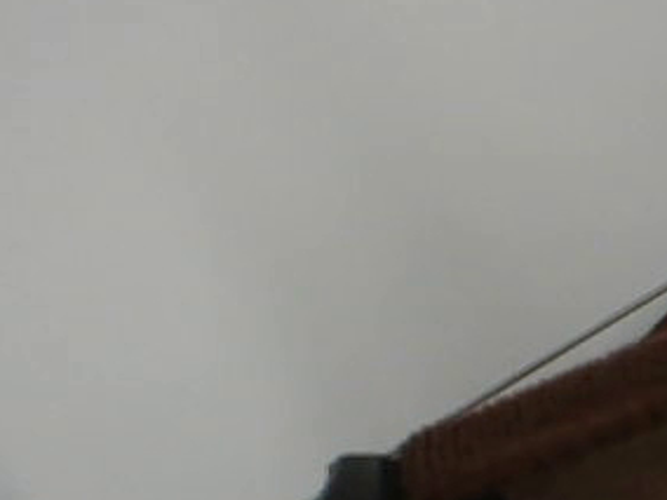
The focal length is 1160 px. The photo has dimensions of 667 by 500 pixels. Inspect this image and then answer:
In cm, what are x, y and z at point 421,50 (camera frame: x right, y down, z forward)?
(4.7, -10.6, 61.0)

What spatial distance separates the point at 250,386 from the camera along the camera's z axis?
1.747ft

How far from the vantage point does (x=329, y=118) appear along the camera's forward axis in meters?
0.599

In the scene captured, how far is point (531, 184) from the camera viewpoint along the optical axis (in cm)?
55.9

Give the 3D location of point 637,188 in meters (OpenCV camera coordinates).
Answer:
(0.145, -0.029, 0.545)

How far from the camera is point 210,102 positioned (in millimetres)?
621

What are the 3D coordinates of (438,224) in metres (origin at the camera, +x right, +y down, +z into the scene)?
(0.050, -0.012, 0.556)

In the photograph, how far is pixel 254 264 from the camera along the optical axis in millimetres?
566

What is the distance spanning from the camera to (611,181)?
550 millimetres

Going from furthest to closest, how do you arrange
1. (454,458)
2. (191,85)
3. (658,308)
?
(191,85) > (658,308) > (454,458)

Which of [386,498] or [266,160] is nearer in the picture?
[386,498]

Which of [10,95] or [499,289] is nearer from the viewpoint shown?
[499,289]

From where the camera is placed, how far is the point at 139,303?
1.861 feet

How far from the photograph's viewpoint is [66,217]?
60.2 cm

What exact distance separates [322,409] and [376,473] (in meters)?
0.411

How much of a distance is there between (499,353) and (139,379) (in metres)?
0.168

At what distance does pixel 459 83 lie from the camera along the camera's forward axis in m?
0.596

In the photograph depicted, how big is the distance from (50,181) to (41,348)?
97mm

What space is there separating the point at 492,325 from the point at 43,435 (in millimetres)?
212

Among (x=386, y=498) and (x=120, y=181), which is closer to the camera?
(x=386, y=498)

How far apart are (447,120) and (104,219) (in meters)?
0.181

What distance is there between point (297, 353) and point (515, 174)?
13.8 centimetres

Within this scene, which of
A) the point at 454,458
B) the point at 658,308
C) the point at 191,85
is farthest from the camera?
the point at 191,85
